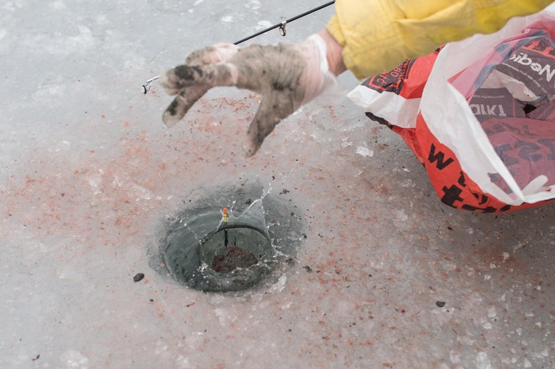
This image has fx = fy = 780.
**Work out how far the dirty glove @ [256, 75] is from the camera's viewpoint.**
32.4 inches

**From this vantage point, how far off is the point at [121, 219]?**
43.4 inches

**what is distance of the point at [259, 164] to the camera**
46.9 inches

